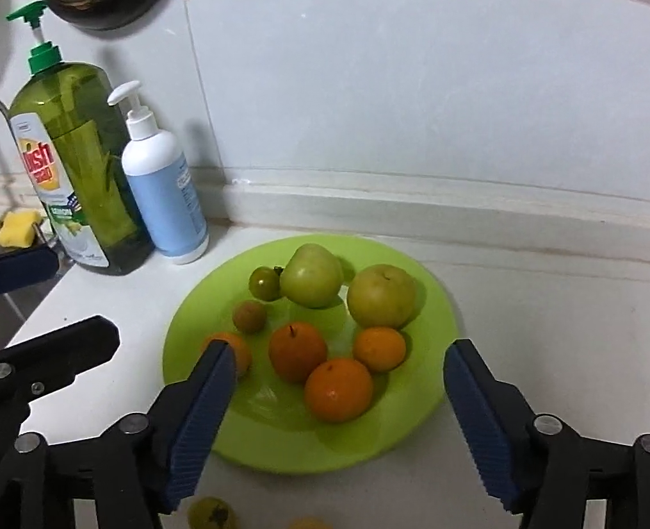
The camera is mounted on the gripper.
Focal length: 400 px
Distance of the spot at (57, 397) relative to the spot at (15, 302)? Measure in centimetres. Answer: approximately 48.4 cm
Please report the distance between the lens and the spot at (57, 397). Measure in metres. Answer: approximately 0.276 m
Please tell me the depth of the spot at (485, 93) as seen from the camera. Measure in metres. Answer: approximately 0.282 m
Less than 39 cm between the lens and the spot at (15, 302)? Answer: no
